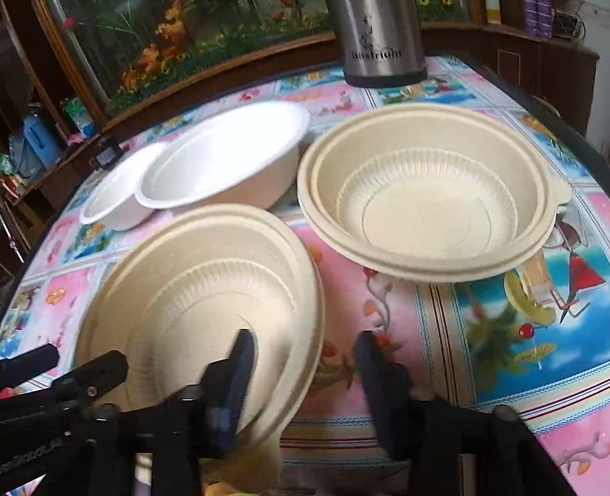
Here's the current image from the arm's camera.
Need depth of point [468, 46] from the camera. Around 85.7 cm.
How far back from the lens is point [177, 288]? Around 17.7 cm.
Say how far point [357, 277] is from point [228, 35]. Around 126.3 cm.
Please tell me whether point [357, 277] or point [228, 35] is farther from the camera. Point [228, 35].
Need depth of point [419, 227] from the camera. Around 17.5 cm.
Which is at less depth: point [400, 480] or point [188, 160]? Point [400, 480].
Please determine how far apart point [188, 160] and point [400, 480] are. Around 28.8 cm.
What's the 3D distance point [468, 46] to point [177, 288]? Around 133.0 cm.
